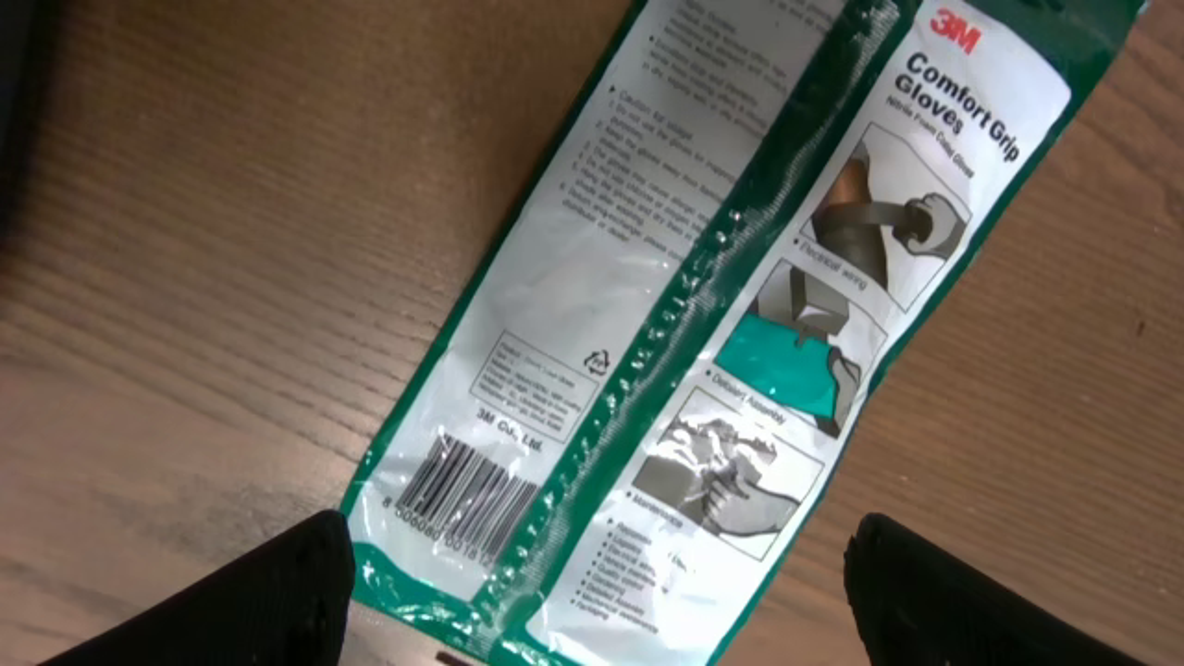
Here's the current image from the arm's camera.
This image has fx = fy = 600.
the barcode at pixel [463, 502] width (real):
36 millimetres
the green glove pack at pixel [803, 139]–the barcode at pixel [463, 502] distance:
153 millimetres
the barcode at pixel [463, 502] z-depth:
191 millimetres
